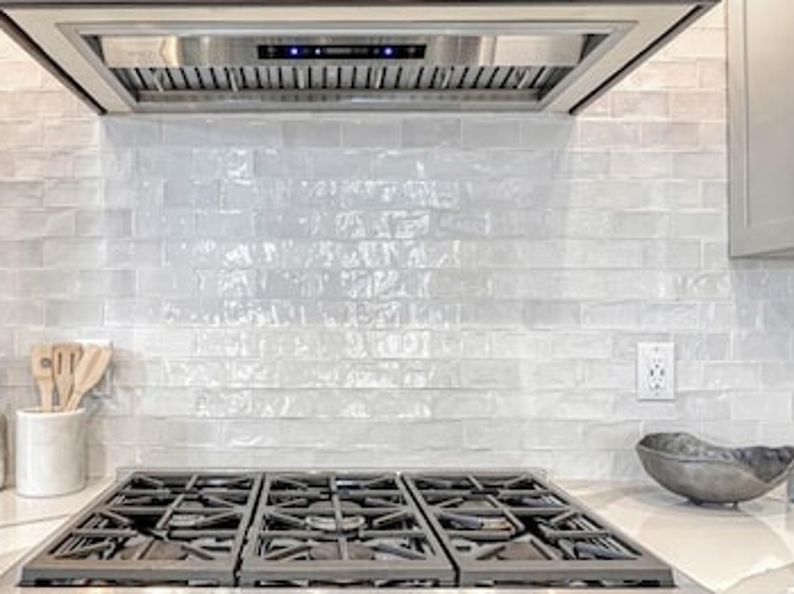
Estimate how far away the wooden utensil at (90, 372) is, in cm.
186.1
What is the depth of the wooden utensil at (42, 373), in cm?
185.6
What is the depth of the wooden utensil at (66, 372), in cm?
186.5
